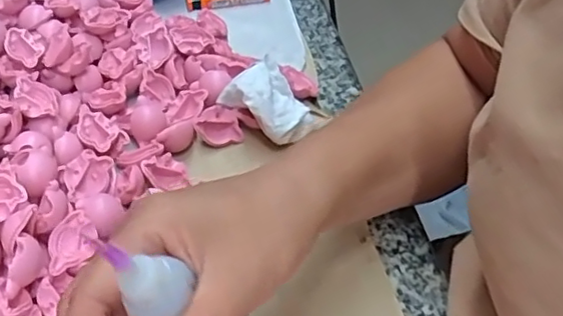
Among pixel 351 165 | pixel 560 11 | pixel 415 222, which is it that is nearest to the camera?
pixel 560 11

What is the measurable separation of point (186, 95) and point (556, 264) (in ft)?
0.88

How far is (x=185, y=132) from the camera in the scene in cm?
40.6

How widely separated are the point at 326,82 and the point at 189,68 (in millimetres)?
110

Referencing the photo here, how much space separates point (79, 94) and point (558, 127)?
31.1cm

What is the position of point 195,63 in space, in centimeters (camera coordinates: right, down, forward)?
(-6.9, -7.5, 44.9)

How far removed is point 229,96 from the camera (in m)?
0.41

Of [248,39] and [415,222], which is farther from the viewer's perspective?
[248,39]

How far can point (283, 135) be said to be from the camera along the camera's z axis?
0.41m

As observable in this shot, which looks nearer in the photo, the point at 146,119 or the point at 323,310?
the point at 323,310

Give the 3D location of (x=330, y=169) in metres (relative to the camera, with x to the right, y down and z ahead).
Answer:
(0.021, 0.004, 0.297)

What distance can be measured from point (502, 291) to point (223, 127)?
212 millimetres

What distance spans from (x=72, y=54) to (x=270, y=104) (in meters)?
0.15

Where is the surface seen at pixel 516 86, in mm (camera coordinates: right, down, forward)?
(96, -32, 269)

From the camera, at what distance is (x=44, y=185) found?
33.9 centimetres

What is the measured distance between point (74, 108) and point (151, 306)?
0.803 ft

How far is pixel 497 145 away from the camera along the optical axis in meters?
0.27

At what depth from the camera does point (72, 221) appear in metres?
0.33

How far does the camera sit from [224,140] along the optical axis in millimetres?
420

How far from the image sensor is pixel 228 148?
0.42 meters

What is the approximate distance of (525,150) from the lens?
0.844ft

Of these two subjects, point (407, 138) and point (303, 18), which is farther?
point (303, 18)

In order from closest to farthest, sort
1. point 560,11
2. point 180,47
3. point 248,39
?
point 560,11 → point 180,47 → point 248,39
